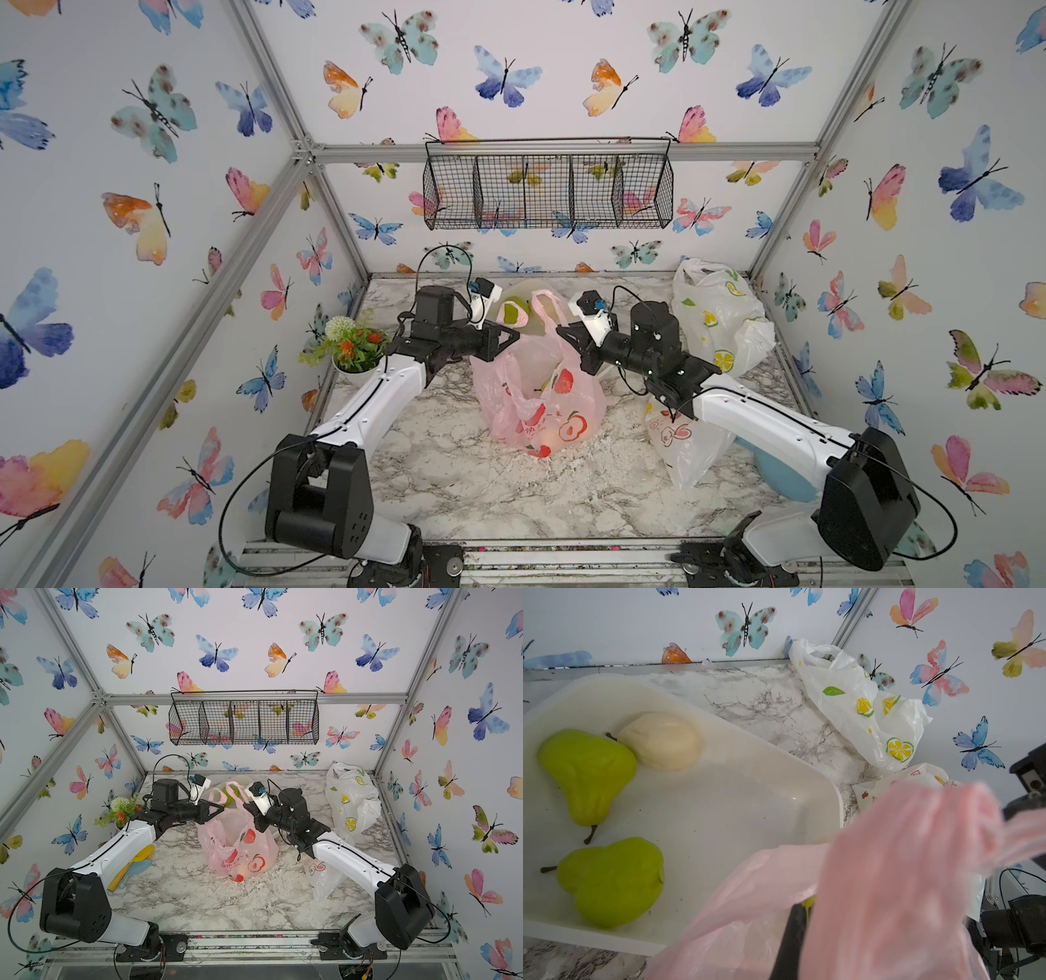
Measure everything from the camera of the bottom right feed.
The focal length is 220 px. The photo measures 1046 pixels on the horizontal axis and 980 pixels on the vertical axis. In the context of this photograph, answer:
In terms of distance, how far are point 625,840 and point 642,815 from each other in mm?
71

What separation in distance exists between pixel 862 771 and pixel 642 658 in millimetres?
487

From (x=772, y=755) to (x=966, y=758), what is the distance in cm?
63.1

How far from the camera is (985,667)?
528mm

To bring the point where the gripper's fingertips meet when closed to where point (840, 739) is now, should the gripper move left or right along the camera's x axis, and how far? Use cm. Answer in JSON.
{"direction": "right", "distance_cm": 13.9}

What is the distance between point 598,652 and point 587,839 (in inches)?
10.78

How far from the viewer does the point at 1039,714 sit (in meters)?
0.488

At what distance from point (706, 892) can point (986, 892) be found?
2.262ft

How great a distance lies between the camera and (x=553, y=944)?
0.208 m

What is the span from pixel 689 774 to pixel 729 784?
5.8 cm

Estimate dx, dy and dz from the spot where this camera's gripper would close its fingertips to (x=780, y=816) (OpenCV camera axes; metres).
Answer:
(-0.013, -0.001, 0.271)

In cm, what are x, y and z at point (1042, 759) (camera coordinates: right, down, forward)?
(17.8, -1.6, 13.7)

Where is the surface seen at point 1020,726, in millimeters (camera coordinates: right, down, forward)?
(604, -138, 519)

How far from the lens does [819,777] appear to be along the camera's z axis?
1.154 feet

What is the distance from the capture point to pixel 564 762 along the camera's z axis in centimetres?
22.1

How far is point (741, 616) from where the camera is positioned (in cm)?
45.7

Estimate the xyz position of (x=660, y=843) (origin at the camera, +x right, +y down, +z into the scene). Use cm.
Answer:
(-14.9, 6.7, 27.8)

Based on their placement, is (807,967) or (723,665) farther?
(723,665)

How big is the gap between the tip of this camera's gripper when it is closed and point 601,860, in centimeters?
20.0

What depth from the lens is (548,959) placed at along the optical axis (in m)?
0.203

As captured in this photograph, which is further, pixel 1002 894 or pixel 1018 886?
pixel 1018 886

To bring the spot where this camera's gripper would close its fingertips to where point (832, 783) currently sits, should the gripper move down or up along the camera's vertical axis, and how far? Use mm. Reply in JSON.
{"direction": "up", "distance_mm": 52}

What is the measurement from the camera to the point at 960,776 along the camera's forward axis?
645mm

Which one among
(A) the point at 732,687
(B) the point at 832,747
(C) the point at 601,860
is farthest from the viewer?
(B) the point at 832,747

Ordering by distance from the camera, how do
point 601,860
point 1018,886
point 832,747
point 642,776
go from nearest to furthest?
point 601,860 → point 642,776 → point 832,747 → point 1018,886

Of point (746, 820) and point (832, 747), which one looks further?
point (832, 747)

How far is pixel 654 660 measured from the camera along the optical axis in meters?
0.419
